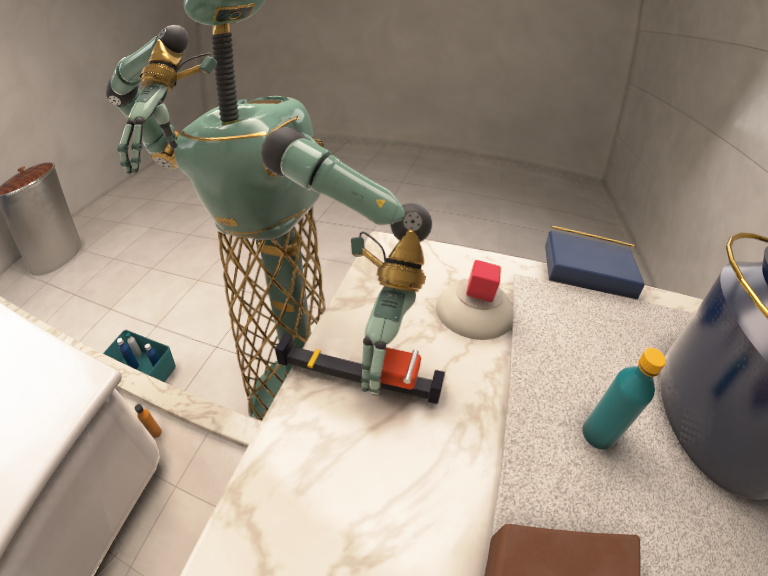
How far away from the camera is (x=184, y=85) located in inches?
162.04

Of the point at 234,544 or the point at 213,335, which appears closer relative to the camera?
the point at 234,544

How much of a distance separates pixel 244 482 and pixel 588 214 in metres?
3.59

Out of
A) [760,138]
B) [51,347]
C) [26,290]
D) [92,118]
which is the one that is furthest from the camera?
[92,118]

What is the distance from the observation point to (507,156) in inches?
161.32

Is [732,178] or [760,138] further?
[732,178]

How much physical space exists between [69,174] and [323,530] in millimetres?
4146

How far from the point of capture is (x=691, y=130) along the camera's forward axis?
196.1cm

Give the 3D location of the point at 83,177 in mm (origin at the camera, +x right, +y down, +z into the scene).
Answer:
(-3048, -1121, 3066)

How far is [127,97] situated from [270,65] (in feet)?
14.06

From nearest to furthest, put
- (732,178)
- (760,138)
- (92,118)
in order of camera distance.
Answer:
(760,138) < (732,178) < (92,118)

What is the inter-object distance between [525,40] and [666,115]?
1.67 meters

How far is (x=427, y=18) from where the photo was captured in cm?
338.5

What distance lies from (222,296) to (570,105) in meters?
3.77

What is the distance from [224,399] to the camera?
1.66 m

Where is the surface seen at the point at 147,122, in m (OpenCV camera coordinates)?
(-0.514, -0.359, 0.695)

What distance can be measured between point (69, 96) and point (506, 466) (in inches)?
170.58

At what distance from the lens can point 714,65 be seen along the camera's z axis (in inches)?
61.99

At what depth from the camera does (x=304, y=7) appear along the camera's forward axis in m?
3.57

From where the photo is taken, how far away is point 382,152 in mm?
4142

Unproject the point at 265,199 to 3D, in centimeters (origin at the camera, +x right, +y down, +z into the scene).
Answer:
(-25.9, -19.3, 81.9)

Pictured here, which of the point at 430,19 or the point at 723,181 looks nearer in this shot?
the point at 723,181

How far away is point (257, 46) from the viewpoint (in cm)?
397.8
